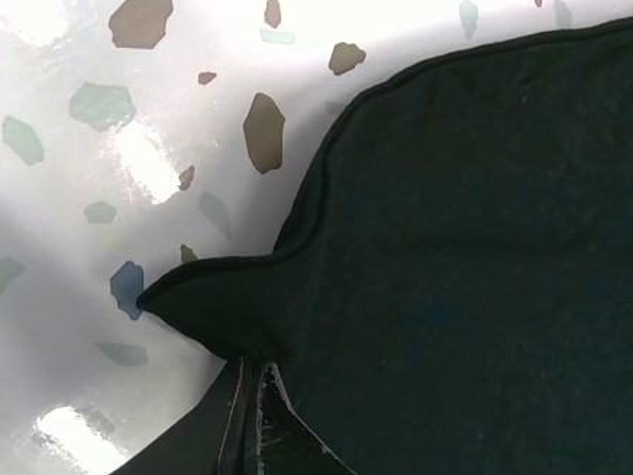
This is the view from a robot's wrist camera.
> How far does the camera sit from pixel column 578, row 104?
21.7 centimeters
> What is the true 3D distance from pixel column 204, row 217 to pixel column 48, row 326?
4.9 centimeters
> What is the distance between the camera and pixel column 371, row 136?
17.7 centimeters
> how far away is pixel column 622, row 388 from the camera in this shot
26.7 centimeters
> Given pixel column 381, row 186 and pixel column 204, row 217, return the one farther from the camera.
pixel column 381, row 186
